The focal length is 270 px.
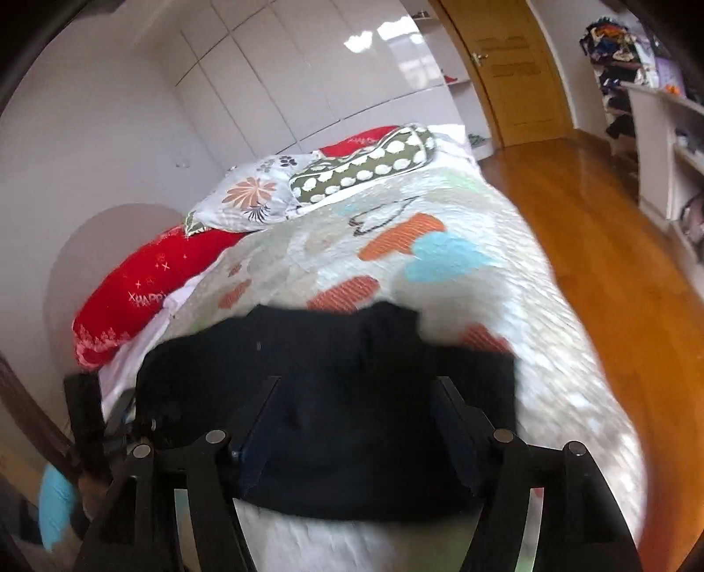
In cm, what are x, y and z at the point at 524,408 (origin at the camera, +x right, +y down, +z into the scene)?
(11.7, 6.6, 15.1)

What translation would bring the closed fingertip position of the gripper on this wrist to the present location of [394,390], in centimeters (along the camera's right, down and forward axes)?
(2.8, 2.0, 5.8)

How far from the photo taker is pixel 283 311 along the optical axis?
31.9 centimetres

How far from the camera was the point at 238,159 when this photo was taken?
207.5cm

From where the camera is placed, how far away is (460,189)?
418 mm

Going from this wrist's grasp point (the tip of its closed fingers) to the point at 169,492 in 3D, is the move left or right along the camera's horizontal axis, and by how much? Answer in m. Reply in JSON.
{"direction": "left", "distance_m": 0.058}

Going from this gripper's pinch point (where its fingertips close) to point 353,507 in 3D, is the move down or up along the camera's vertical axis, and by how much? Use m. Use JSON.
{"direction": "down", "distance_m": 0.081}

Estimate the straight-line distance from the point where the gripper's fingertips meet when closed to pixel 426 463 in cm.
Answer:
6.9

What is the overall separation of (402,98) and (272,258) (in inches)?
71.56

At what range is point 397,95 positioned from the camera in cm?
149.7

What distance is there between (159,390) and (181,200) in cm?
210.6

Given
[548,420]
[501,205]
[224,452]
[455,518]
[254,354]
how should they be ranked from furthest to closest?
1. [501,205]
2. [254,354]
3. [548,420]
4. [455,518]
5. [224,452]

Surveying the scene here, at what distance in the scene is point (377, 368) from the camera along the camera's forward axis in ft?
0.675

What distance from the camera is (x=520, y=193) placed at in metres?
1.281

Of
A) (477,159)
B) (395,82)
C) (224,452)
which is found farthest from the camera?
(477,159)

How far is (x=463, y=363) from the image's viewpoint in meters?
0.182

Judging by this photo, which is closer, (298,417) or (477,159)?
(298,417)

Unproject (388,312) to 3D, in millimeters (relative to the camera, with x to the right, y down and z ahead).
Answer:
(31, 0, 243)

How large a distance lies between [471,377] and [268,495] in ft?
0.568

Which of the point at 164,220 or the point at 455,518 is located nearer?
the point at 455,518

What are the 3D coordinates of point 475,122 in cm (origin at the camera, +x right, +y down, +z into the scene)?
(111.5, -173.1, 185.3)

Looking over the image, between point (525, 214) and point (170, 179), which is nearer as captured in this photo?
point (525, 214)

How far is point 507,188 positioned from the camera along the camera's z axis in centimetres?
138.4

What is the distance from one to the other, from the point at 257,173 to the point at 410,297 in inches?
33.03

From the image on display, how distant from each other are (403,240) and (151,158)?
7.597 ft

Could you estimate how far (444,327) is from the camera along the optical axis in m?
0.223

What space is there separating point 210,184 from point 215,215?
69.76 inches
